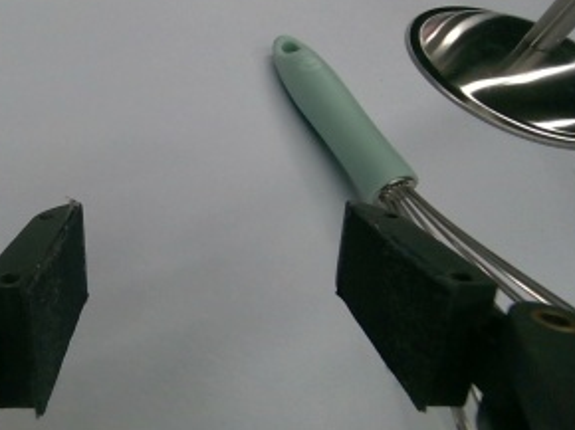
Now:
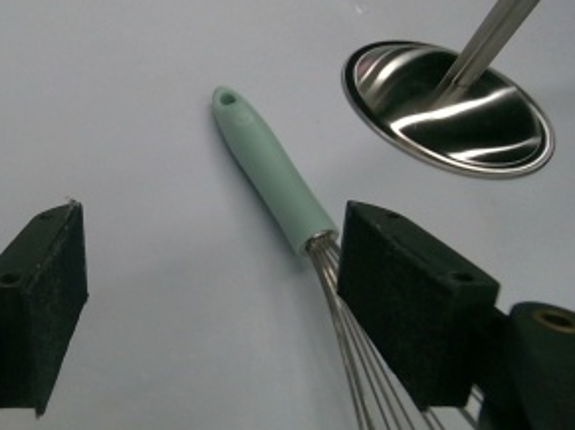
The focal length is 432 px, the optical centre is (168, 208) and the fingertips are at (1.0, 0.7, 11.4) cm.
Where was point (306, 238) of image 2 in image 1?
[380, 185]
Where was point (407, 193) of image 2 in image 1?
[477, 159]
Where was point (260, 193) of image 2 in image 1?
[325, 141]
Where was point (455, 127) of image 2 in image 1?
[533, 93]
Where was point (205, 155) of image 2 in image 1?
[263, 104]
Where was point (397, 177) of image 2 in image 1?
[467, 142]
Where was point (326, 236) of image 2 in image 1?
[403, 183]
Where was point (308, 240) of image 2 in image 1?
[383, 187]
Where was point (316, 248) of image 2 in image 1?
[393, 195]
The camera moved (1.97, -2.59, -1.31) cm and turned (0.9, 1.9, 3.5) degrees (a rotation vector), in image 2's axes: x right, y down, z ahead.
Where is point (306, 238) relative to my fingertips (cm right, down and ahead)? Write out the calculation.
Same point in image 1: (380, 185)
Lens distortion: small
Without the rotation = (380, 185) rotated by (-0.9, -1.9, -3.5) degrees = (361, 180)
Disparity in y = 180 - 238 = -58 px
Pixels from centre = 180 - 208 = -28 px
Depth = (focal length * move down - pixels from centre * move ahead) / disparity = (432 * (-2.59) - (-28) * (-1.31)) / (-58) = (-1118.88 - 36.68) / (-58) = -1155.56 / (-58) = 19.9 cm
Right of the camera = (x - centre x) * depth / focal length = (306 - 168) * 19.9 / 432 = 6.4 cm
Down from the camera = (y - centre y) * depth / focal length = (238 - 208) * 19.9 / 432 = 1.4 cm
Offset = (right, down, depth) - fingertips = (6.4, 1.4, 19.9) - (1.0, 0.7, 11.4) = (5.4, 0.7, 8.5) cm
If I closed now, would that point be between the fingertips? no
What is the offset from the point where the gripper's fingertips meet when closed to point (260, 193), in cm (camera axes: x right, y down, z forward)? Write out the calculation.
Same point in image 1: (325, 141)
Lens distortion: small
Without the rotation = (325, 141) rotated by (-0.9, -1.9, -3.5) degrees = (305, 140)
Disparity in y = 140 - 193 = -53 px
Pixels from centre = 140 - 208 = -68 px
Depth = (focal length * move down - pixels from centre * move ahead) / disparity = (432 * (-2.59) - (-68) * (-1.31)) / (-53) = (-1118.88 - 89.08) / (-53) = -1207.96 / (-53) = 22.8 cm
Right of the camera = (x - centre x) * depth / focal length = (260 - 168) * 22.8 / 432 = 4.9 cm
Down from the camera = (y - centre y) * depth / focal length = (193 - 208) * 22.8 / 432 = -0.8 cm
Offset = (right, down, depth) - fingertips = (4.9, -0.8, 22.8) - (1.0, 0.7, 11.4) = (3.9, -1.5, 11.4) cm
If I closed now, would that point be between the fingertips? no
